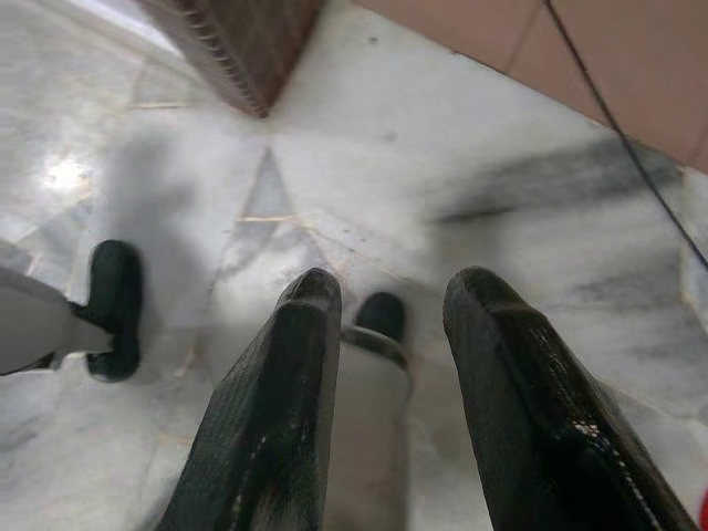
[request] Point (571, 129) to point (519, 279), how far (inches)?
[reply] 8.7 in.
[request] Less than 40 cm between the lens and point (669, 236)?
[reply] No.
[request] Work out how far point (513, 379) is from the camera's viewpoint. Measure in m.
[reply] 0.064 m.
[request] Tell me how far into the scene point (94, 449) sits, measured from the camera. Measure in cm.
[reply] 64.8 cm.
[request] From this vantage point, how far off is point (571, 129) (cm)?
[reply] 63.1 cm.
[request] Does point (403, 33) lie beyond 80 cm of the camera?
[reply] No.
